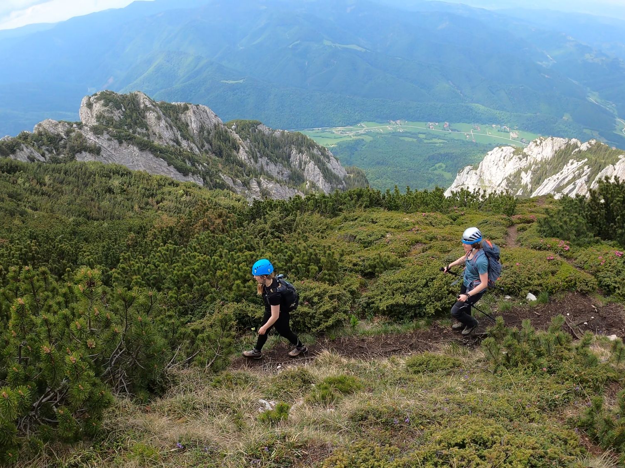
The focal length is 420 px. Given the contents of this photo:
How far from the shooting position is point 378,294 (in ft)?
30.4

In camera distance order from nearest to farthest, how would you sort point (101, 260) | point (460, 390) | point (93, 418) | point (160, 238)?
point (93, 418), point (460, 390), point (101, 260), point (160, 238)

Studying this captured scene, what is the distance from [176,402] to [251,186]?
75645 millimetres

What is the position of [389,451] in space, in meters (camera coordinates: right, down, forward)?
(0.75, 2.12, 4.03)

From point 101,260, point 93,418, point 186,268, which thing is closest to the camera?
point 93,418

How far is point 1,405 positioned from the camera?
3419mm

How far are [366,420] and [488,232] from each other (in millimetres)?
10352

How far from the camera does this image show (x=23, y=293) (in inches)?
209

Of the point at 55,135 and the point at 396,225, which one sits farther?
the point at 55,135

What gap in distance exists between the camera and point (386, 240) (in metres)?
12.7

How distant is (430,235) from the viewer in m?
12.8

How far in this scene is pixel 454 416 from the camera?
14.9 feet

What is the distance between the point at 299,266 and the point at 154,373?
17.0ft

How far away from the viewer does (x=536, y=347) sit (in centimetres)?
578

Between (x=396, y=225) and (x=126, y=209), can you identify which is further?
(x=126, y=209)

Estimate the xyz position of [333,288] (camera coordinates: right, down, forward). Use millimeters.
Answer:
(467, 1203, 9207)

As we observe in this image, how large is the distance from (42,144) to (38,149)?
1852 millimetres

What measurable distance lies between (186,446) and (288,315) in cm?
272

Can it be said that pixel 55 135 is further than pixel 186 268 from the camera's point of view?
Yes

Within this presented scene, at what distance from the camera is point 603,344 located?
6.60m

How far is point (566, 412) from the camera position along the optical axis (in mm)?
4734

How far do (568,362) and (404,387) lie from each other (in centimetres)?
218

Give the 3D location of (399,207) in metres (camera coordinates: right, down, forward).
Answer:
(3.87, -1.16, 18.50)
